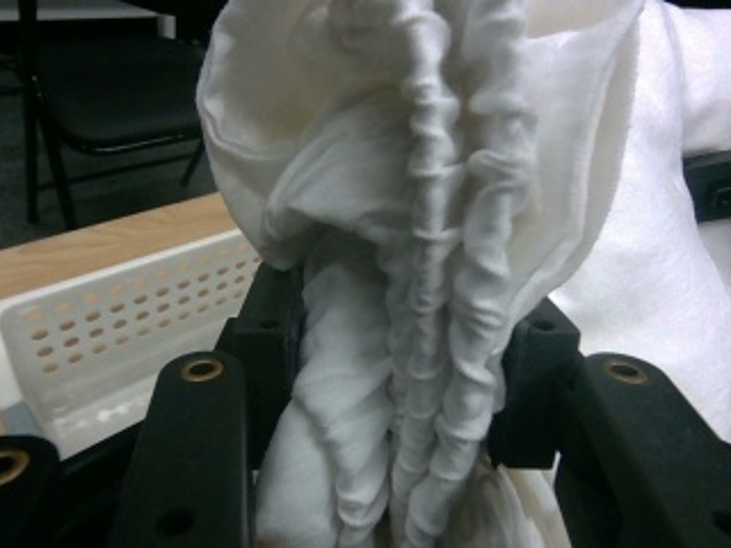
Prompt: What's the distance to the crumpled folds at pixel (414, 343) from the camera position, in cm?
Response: 7.4 centimeters.

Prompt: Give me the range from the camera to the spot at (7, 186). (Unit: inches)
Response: 50.6 inches.

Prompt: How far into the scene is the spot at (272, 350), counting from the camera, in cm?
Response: 7.6 centimeters.

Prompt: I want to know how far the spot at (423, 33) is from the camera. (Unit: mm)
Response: 62 millimeters.

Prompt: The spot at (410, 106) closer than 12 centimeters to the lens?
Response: Yes.

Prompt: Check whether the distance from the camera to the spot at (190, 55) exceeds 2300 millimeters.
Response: No.

